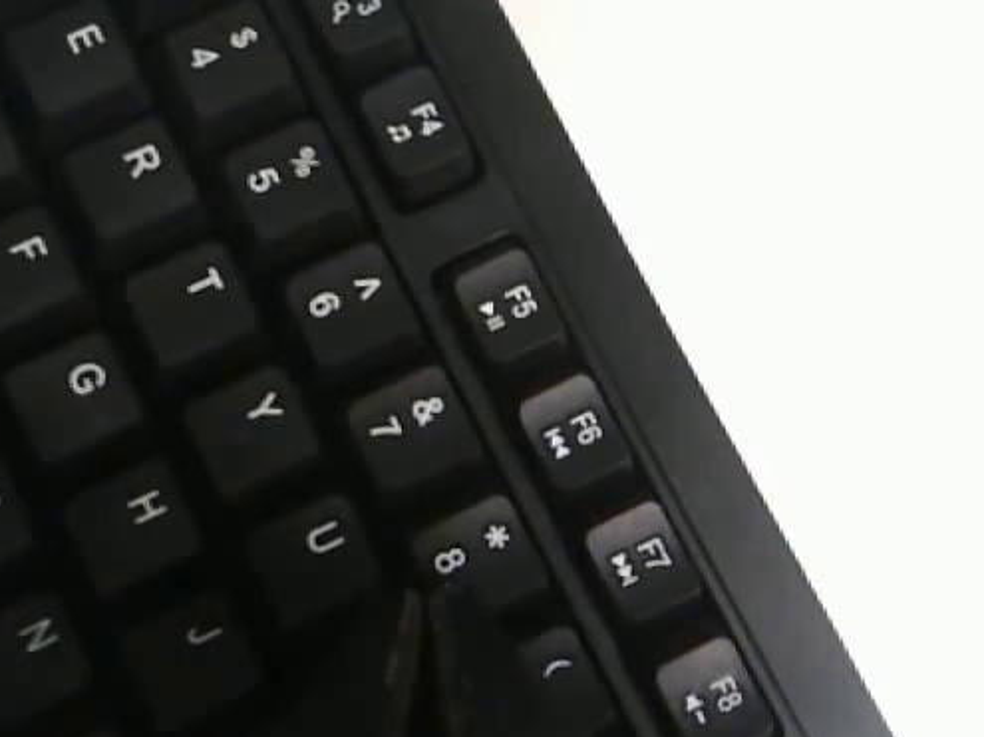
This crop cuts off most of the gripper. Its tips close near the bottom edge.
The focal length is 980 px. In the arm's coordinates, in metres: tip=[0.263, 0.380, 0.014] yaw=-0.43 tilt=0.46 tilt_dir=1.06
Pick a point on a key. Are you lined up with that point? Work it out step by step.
Key: pixel (22, 664)
Where the gripper would land: (422, 707)
Gap right in the image ≈ -0.050 m
Gap up in the image ≈ 0.004 m
Image right, in the arm's axes = (cos(yaw), sin(yaw)) = (cos(-0.43), sin(-0.43)) = (0.909, -0.417)
Image up, in the arm's axes = (-sin(yaw), cos(yaw)) = (0.417, 0.909)
Move = gap right × image right + gap up × image up = -0.050 × (0.909, -0.417) + 0.004 × (0.417, 0.909) = (-0.044, 0.024) m
Target = tip + move = (0.263, 0.380) + (-0.044, 0.024) = (0.219, 0.404) m
Length of the move = √((-0.044)² + 0.024²) = 0.050 m
Lined up (within 0.02 m)? 0.050 ≥ 0.02, so no
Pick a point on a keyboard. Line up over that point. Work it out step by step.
Keyboard: pixel (203, 326)
Where the gripper would land: (422, 707)
Gap right in the image ≈ -0.030 m
Gap up in the image ≈ 0.048 m
Image right, in the arm's axes = (cos(yaw), sin(yaw)) = (cos(-0.43), sin(-0.43)) = (0.909, -0.417)
Image up, in the arm's axes = (-sin(yaw), cos(yaw)) = (0.417, 0.909)
Move = gap right × image right + gap up × image up = -0.030 × (0.909, -0.417) + 0.048 × (0.417, 0.909) = (-0.007, 0.056) m
Target = tip + move = (0.263, 0.380) + (-0.007, 0.056) = (0.256, 0.436) m
Length of the move = √((-0.007)² + 0.056²) = 0.056 m
Already lined up (within 0.02 m)? 0.056 ≥ 0.02, so no
